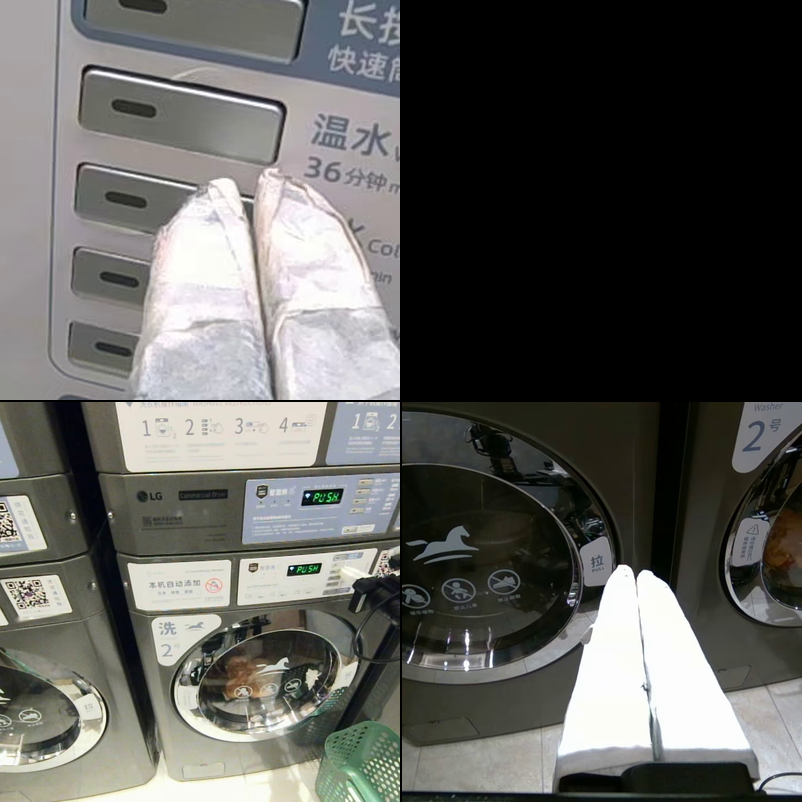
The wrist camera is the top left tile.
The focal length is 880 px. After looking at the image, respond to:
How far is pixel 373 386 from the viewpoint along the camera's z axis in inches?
3.58

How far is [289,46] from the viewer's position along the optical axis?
0.379ft

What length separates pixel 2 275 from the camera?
0.483ft

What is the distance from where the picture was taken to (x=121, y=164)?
0.427ft

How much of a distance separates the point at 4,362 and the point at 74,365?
0.013m

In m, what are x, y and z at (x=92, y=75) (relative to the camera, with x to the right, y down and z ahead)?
(-0.015, -0.017, 0.123)

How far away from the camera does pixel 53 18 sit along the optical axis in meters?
0.120

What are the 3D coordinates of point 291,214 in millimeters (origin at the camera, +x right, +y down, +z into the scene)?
(12, 2, 117)

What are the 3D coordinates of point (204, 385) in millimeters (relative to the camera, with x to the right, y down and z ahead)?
(0, 19, 89)

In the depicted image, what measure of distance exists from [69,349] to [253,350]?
0.215ft

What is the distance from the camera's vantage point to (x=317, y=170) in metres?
0.125

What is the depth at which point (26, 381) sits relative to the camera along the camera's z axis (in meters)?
0.161

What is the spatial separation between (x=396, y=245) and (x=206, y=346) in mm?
45

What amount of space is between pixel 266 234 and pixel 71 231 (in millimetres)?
37

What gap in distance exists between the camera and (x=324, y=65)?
116 millimetres

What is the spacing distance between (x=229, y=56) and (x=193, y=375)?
1.80 inches

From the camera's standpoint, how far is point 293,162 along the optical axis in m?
0.125
